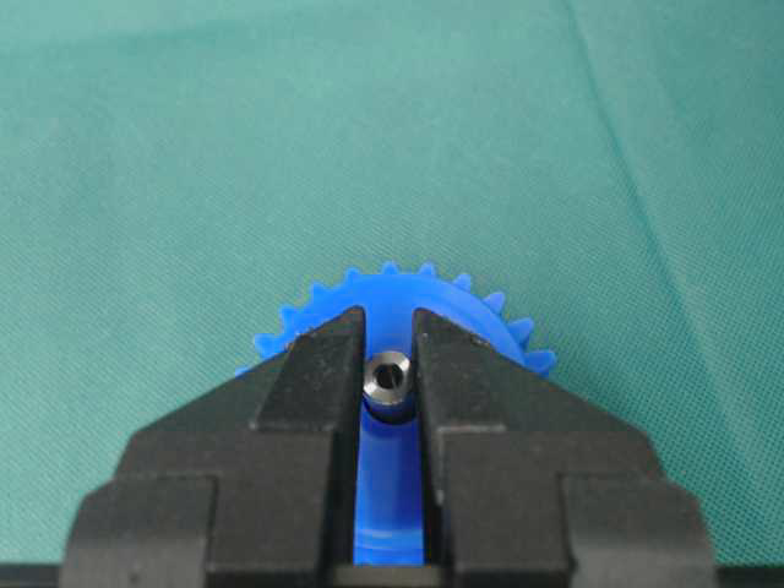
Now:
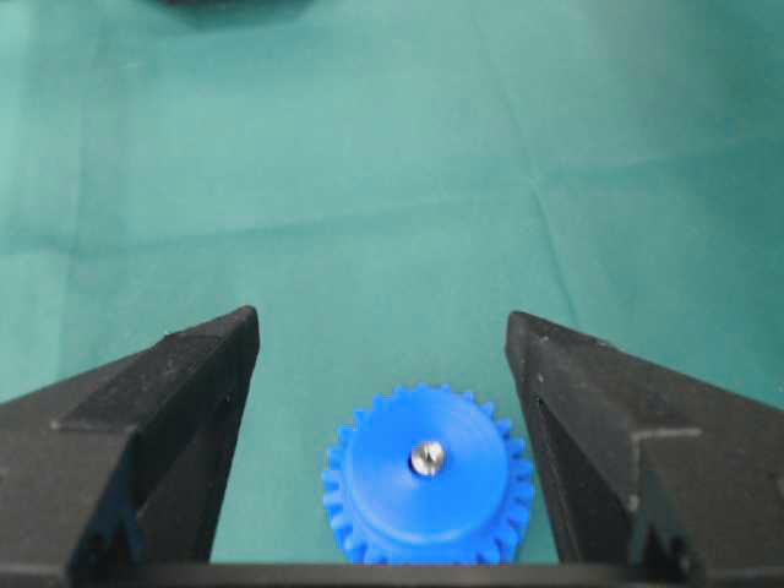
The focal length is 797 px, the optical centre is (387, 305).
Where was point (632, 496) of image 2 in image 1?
on the gripper
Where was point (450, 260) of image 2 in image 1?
[433, 76]
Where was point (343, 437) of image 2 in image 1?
[261, 349]
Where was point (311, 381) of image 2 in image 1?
[225, 258]
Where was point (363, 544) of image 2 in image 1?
hidden
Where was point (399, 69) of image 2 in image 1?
out of view
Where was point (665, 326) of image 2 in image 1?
[756, 170]
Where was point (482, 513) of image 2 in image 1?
hidden
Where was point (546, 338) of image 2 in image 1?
on the gripper
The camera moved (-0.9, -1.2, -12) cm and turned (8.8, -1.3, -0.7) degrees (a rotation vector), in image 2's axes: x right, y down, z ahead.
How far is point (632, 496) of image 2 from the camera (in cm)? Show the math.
Match in image 1: it moves with the camera, so can't triangulate
Estimated depth ≈ 10.3 cm
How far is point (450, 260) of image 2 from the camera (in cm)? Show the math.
Match in image 1: (433, 76)
Lens distortion: small
Without the rotation = (433, 76) rotated by (-8.8, 1.3, 0.7) degrees = (451, 204)
Parallax in y = 204 - 260 = -56 px
Pixels from centre = 204 - 305 = -101 px
Depth = (focal length * move down - pixels from centre * move ahead) / parallax = (797 * (-1.2) - (-101) * (-12)) / (-56) = (-956.4 - 1212) / (-56) = -2168.4 / (-56) = 38.7 cm
